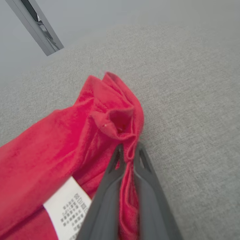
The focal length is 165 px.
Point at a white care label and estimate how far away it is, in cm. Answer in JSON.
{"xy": [69, 207], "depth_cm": 9.6}
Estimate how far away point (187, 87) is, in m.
0.148
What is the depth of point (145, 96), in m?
0.156
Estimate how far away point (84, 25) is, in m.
0.551
